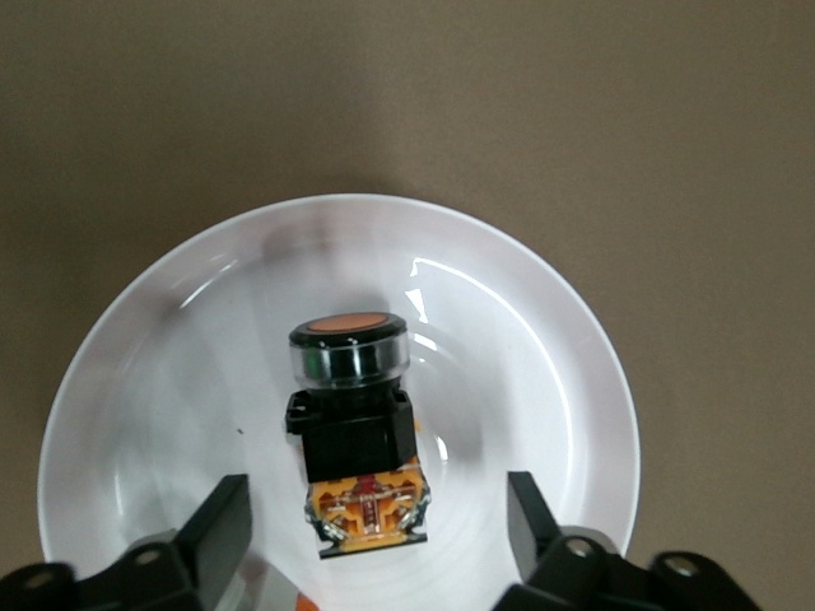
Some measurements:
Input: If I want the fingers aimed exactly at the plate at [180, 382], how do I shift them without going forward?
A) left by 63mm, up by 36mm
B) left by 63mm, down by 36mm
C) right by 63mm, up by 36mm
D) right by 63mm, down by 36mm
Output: A)
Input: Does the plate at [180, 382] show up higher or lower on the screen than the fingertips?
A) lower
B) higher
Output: B)
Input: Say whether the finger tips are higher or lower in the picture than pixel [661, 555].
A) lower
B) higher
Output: B)
